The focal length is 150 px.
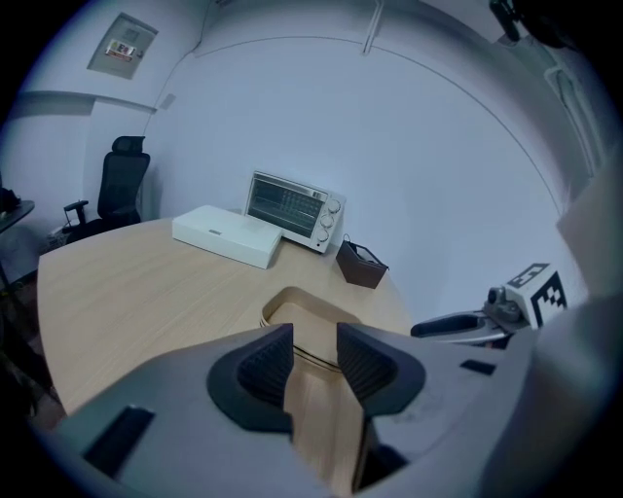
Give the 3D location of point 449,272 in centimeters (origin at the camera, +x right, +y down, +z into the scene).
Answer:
(92.6, 15.9, 78.1)

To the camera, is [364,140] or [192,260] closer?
[192,260]

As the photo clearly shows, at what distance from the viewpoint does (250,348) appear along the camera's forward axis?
0.220 ft

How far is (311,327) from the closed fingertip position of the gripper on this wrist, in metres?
0.177

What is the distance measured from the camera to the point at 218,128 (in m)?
0.776

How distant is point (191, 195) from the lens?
97.2cm

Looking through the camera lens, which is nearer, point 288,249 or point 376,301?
point 376,301

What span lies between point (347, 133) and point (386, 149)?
0.236 meters

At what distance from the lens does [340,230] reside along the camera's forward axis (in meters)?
0.847

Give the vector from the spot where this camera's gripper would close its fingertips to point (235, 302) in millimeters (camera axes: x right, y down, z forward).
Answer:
(-165, 55, 156)

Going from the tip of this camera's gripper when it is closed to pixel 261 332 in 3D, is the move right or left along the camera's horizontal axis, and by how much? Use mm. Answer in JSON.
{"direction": "left", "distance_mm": 45}

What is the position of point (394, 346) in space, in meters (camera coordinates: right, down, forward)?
(0.044, 0.052, 0.064)

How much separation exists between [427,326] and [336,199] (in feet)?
1.617

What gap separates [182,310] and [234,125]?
115.2 centimetres

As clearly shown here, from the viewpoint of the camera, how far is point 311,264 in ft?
1.792

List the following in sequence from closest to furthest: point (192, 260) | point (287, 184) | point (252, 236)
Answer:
point (192, 260) → point (252, 236) → point (287, 184)

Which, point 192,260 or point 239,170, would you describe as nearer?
point 192,260

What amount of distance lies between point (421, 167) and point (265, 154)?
0.925 meters

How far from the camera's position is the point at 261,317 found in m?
0.187

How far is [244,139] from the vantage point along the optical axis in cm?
77.5

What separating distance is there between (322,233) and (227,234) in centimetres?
35.6

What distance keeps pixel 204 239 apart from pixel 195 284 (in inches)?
6.12

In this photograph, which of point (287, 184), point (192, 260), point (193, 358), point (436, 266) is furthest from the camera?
point (436, 266)

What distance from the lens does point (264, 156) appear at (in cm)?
78.9

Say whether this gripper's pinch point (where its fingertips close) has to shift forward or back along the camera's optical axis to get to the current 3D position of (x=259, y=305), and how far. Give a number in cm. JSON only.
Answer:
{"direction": "forward", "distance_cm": 17.4}

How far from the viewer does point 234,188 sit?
2.907 feet

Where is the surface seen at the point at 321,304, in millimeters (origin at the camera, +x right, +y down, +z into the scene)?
(16, 107, 271)
